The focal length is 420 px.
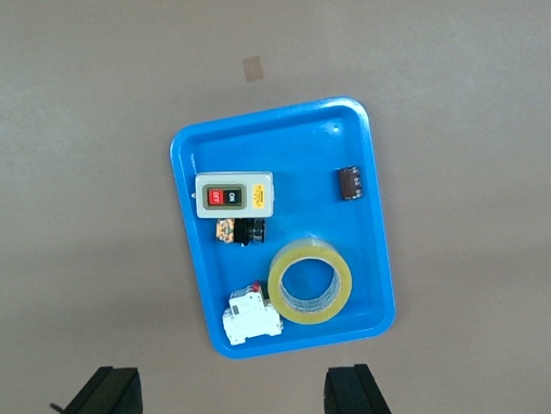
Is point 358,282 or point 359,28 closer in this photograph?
point 359,28

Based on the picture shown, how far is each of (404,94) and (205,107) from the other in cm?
26.9

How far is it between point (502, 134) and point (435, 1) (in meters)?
0.198

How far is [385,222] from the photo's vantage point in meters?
0.600

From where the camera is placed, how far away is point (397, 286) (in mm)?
612

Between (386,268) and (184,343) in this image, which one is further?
(184,343)

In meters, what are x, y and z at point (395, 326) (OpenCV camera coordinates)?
(0.178, 0.178, 0.620)

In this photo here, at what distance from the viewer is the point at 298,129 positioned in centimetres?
58.0

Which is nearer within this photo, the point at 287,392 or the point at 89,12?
the point at 89,12

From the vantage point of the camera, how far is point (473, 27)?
1.865ft

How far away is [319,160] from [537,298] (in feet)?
1.242

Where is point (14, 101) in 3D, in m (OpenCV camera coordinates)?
(-0.360, -0.146, 0.570)

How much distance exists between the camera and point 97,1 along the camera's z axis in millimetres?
557

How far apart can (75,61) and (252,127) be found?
0.844ft

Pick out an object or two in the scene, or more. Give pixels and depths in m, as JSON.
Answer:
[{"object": "blue tray", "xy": [376, 227], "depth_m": 0.570}]

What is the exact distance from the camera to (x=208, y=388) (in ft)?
2.061

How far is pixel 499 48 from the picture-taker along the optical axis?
57.2cm

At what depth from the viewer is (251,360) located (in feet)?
2.046
